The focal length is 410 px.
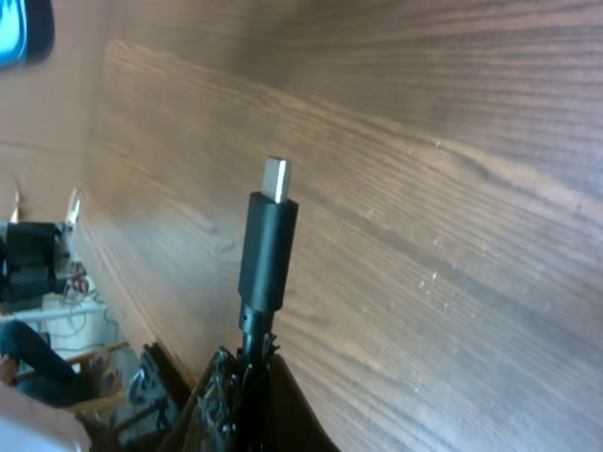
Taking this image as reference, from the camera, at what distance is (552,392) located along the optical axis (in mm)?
237

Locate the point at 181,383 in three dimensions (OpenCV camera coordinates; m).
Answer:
(-0.149, 0.195, 0.492)

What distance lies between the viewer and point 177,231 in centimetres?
51.0

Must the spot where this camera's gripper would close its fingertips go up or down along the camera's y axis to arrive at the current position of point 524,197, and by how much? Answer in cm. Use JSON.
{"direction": "up", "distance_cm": 5.1}

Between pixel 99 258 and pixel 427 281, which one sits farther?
pixel 99 258

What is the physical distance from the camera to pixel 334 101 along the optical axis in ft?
1.118

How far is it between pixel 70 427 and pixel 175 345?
7.39 inches

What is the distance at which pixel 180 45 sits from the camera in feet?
1.685

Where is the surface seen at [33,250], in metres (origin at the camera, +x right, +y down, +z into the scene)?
(-2.113, 0.194, 2.996)

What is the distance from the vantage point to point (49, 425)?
31.1cm

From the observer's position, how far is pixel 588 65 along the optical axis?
0.746ft

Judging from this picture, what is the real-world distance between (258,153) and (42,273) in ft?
10.879

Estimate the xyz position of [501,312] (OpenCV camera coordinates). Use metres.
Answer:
(0.118, 0.051, 0.254)

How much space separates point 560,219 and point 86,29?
2.484ft

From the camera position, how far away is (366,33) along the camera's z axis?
1.051ft

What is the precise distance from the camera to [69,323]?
9.216 feet

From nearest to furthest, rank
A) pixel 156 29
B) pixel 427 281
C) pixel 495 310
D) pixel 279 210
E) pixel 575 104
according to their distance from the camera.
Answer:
pixel 279 210 → pixel 575 104 → pixel 495 310 → pixel 427 281 → pixel 156 29

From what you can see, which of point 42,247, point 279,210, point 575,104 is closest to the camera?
point 279,210

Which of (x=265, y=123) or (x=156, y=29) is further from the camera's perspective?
(x=156, y=29)

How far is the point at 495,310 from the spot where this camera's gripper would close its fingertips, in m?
0.206

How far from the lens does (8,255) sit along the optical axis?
2890 mm

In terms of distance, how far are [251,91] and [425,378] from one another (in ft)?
0.996

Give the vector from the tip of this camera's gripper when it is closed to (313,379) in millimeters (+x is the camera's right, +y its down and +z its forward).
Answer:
(20, 98, 258)

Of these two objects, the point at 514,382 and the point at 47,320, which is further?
the point at 47,320

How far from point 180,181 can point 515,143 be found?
1.243ft

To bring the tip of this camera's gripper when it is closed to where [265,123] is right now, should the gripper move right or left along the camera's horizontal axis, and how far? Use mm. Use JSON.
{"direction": "left", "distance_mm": 26}
